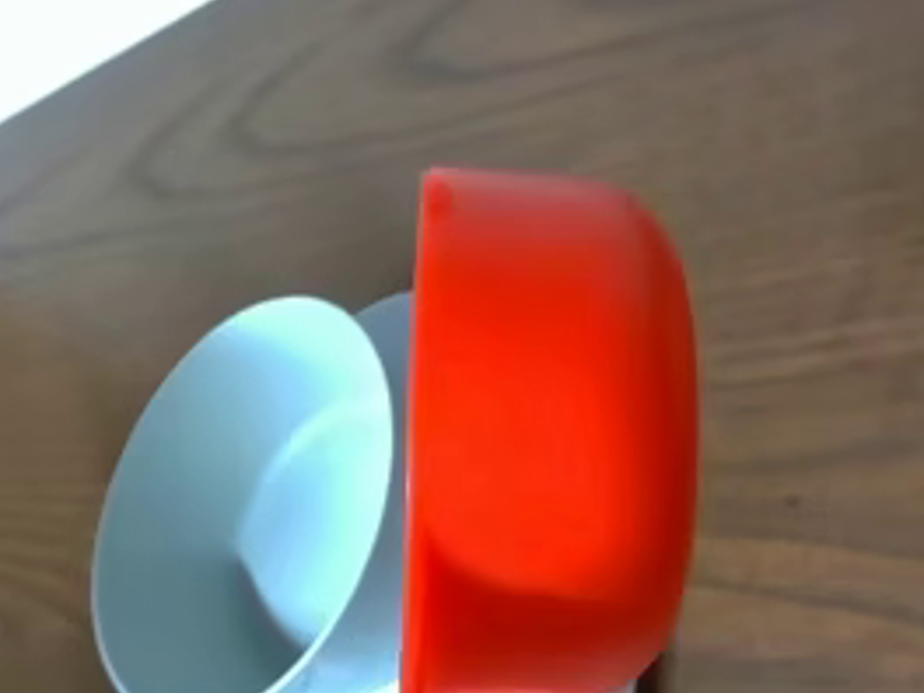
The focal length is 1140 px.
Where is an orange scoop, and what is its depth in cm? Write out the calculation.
Position in the image: (554, 351)
Edges: (411, 486), (695, 495)
Apparent size = sqrt((695 - 411)^2 + (495 - 486)^2) = 284 px
Physical size ≈ 2.4 cm
Depth = focal length * physical size / apparent size = 1140 * 2.4 / 284 = 9.6 cm
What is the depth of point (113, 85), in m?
0.671
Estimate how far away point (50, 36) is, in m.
0.681
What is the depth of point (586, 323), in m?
0.093
